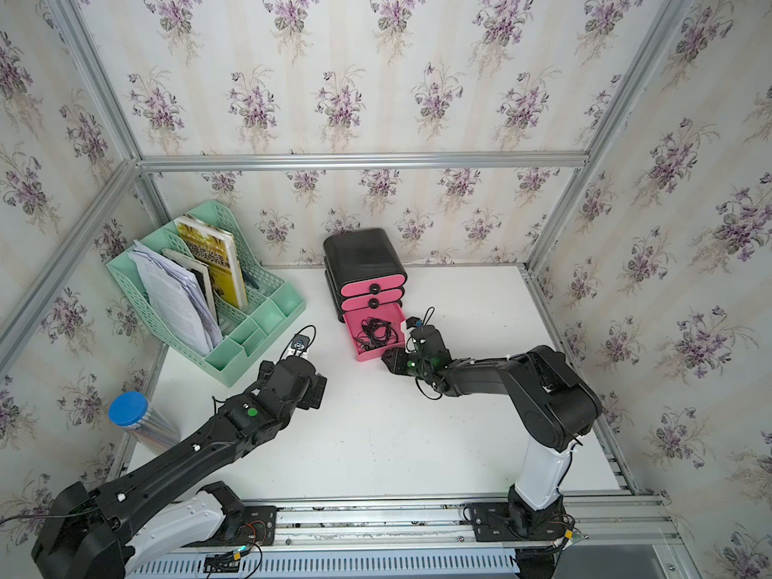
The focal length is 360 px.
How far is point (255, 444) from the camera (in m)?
0.555
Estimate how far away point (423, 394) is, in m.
0.857
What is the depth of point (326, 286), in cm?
116.6
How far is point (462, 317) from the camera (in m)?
1.106
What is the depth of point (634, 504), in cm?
78.9
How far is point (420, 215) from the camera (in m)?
1.136
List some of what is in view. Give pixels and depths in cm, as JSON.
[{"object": "pink middle drawer", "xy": [373, 301], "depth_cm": 101.4}, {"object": "black pink drawer cabinet", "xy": [364, 269], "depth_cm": 97.9}, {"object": "pink top drawer", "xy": [373, 286], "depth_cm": 96.9}, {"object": "white paper stack", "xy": [195, 323], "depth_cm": 87.6}, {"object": "yellow book", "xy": [212, 246], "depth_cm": 94.1}, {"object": "aluminium front rail", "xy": [378, 524], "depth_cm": 76.5}]
